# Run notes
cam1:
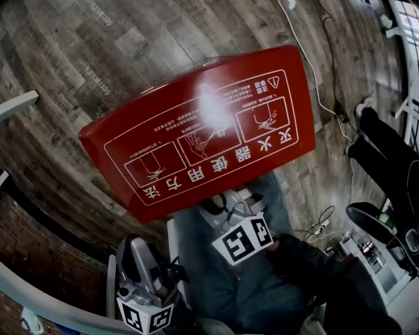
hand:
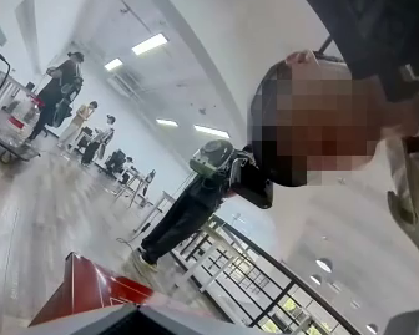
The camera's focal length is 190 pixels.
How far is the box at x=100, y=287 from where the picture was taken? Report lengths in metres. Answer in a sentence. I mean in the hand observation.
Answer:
From where the picture was taken, the box at x=100, y=287 is about 0.153 m away.
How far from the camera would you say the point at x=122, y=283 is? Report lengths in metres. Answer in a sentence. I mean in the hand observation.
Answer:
The camera depth at the point at x=122, y=283 is 0.193 m.
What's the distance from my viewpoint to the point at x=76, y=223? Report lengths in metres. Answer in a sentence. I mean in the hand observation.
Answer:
From where the picture was taken, the point at x=76, y=223 is about 1.294 m away.
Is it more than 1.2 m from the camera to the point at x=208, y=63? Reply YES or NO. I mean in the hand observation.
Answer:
YES.
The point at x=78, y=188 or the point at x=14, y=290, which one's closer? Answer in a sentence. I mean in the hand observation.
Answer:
Depth-wise, of the point at x=14, y=290 and the point at x=78, y=188, the nearer is the point at x=14, y=290.
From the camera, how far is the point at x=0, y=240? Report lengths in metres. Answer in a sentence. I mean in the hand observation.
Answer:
The z-distance from the camera to the point at x=0, y=240 is 0.467 m.
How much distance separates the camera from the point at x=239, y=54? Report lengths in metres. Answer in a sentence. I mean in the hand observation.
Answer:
The point at x=239, y=54 has a depth from the camera of 2.388 m.
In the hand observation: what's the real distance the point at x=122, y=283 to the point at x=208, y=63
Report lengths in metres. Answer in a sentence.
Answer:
In the real scene, the point at x=122, y=283 and the point at x=208, y=63 are separated by 2.391 m, point to point.
